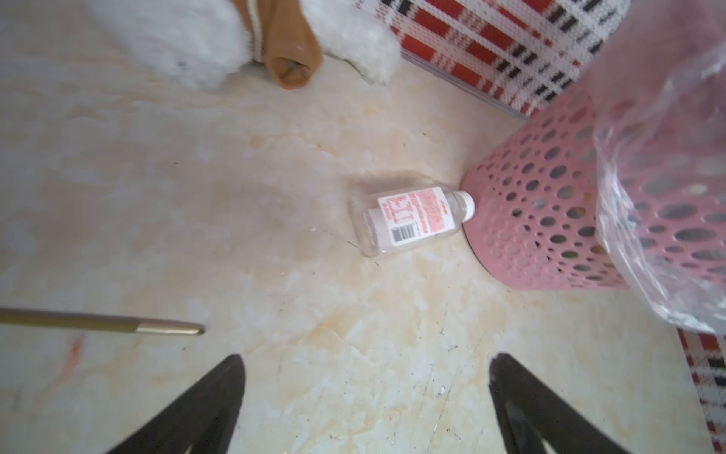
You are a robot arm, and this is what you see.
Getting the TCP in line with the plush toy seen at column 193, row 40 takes 0.143 m to the left and 0.120 m up.
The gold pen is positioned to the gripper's left.
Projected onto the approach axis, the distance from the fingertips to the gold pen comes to 0.072 m.
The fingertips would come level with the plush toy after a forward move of 0.189 m.
